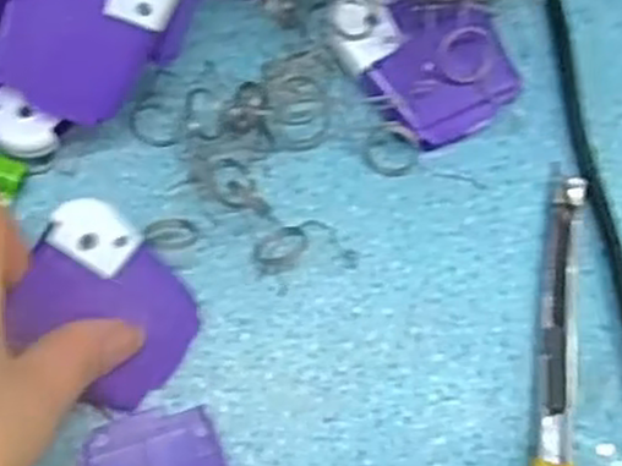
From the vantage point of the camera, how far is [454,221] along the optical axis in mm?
352

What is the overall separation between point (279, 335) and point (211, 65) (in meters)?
0.102

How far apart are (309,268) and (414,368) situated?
0.049 meters

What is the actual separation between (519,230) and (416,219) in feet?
0.117

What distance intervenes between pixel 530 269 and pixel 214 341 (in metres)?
0.112

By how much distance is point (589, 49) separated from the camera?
0.375m

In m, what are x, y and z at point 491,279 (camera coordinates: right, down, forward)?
(0.060, 0.017, 0.348)

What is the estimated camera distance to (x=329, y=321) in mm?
333

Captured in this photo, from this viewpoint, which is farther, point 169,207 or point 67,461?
point 169,207

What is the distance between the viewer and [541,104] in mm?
370

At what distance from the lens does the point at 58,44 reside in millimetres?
302

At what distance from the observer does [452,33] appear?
34.5 centimetres

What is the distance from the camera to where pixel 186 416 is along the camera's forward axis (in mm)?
312

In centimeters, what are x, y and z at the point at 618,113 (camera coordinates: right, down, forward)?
(10.5, -4.1, 37.2)

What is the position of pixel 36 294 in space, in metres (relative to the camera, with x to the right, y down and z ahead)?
(-0.085, 0.019, 0.281)

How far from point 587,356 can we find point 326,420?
9.2cm

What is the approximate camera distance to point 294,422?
0.321 m

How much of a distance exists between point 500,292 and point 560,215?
0.034 metres

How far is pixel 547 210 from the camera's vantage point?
14.09 inches
